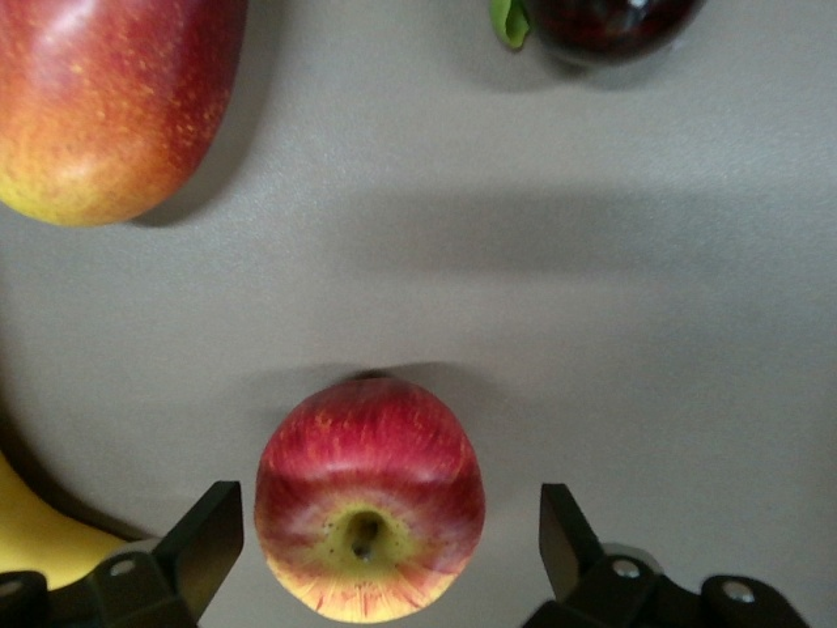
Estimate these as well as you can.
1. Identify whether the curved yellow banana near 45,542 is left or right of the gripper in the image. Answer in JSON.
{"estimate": "left"}
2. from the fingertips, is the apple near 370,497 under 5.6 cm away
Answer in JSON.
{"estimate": true}
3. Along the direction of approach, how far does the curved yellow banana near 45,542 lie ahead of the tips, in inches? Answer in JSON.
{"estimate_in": 1}
